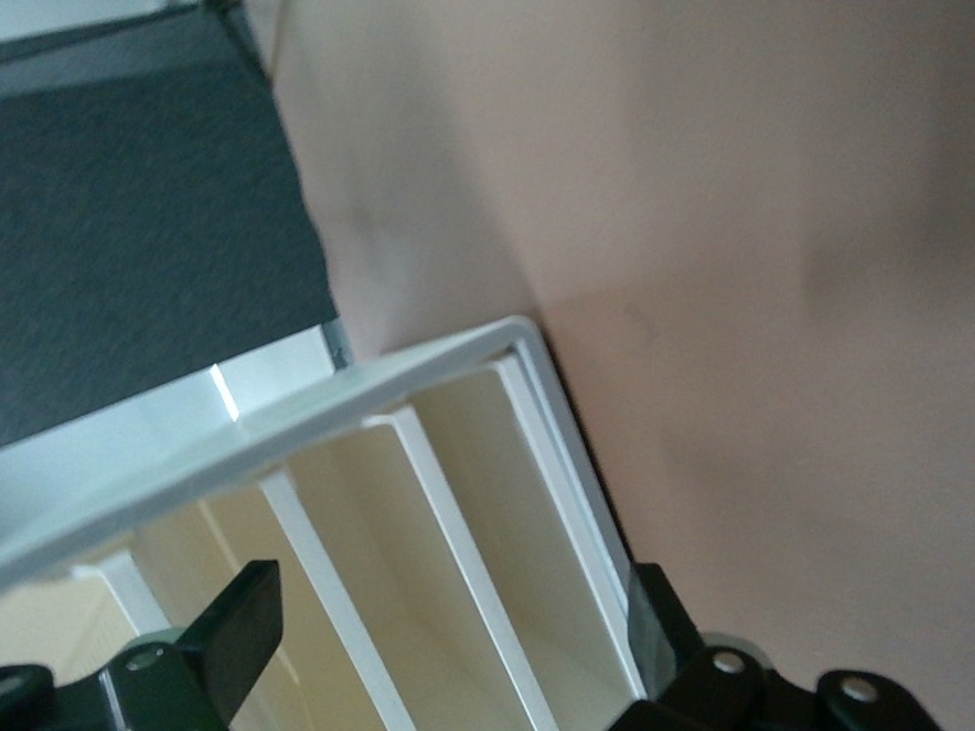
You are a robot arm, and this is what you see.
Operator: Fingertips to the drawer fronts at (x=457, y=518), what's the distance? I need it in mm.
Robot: Approx. 142 mm.
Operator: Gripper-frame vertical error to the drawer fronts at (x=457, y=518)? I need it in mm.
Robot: Down 26 mm.
